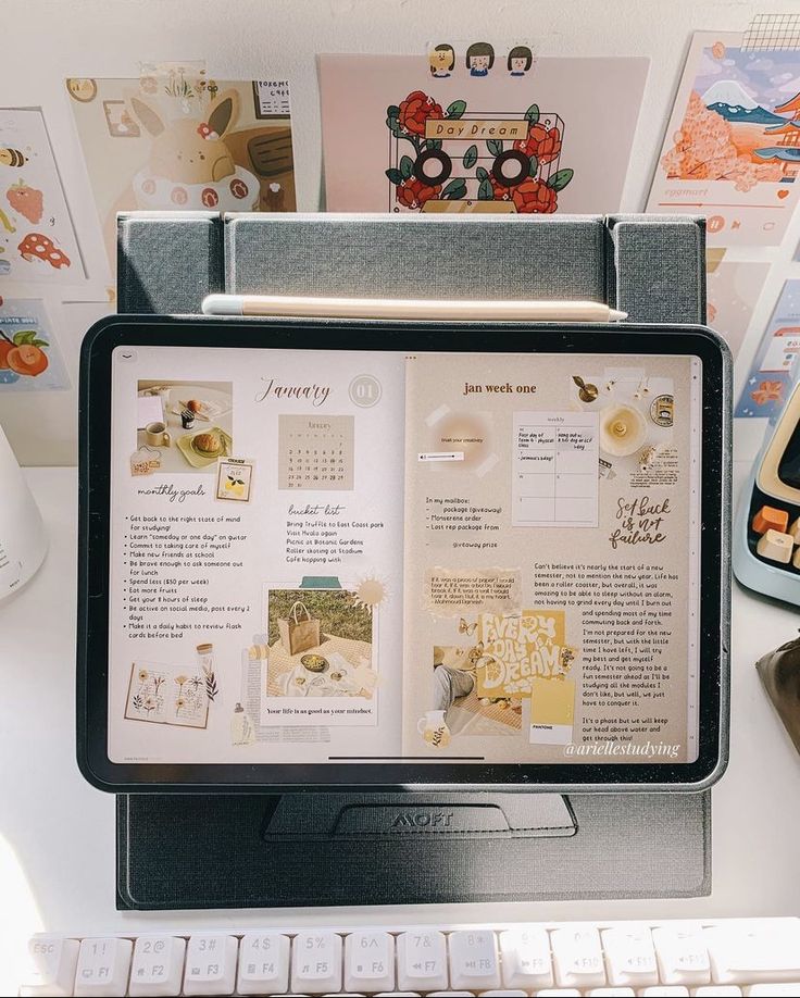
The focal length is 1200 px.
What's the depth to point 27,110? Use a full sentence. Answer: The estimated depth of point 27,110 from the camera is 47.8 cm.
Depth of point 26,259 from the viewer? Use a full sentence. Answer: Point 26,259 lies at roughly 52.7 cm from the camera.
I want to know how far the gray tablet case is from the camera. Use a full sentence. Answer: From the look of it, the gray tablet case is 49.0 cm from the camera.
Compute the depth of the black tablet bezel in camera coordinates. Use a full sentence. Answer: From the viewpoint of this photo, the black tablet bezel is 45.4 cm away.
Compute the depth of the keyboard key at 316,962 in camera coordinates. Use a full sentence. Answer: The keyboard key at 316,962 has a depth from the camera of 43.0 cm.
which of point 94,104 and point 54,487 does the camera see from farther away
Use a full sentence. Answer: Measured from the camera, the farther of point 94,104 and point 54,487 is point 54,487.
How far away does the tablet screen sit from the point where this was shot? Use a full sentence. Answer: The range from the camera to the tablet screen is 46.0 cm.
